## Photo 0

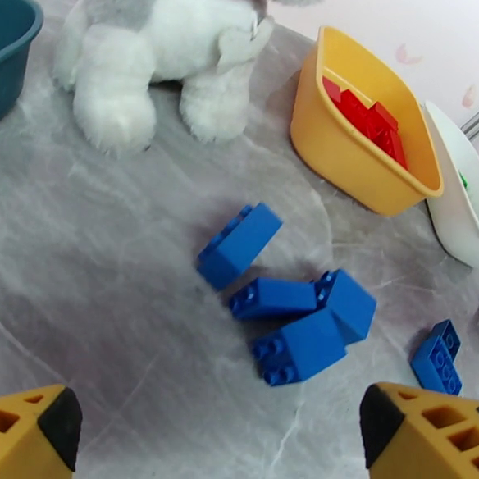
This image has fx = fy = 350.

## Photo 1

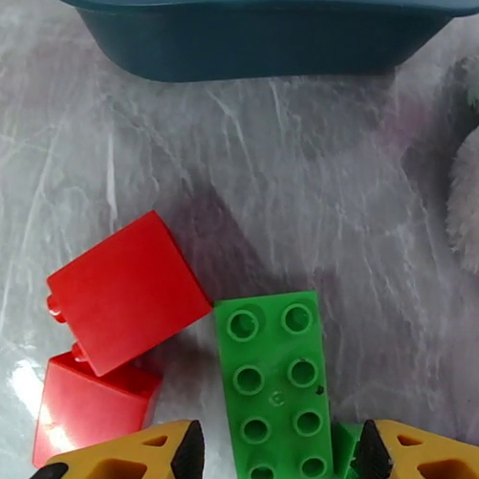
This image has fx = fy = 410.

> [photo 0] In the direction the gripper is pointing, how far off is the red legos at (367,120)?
approx. 12.1 inches
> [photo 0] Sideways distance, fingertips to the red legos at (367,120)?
right 6.4 inches
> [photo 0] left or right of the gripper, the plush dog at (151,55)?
left
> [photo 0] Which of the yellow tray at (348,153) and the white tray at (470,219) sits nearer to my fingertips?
the yellow tray
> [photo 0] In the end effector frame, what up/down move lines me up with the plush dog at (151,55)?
up 3.8 inches
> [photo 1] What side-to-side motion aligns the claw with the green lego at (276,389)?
left 0.1 inches
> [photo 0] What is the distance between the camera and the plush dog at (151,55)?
approx. 6.7 inches
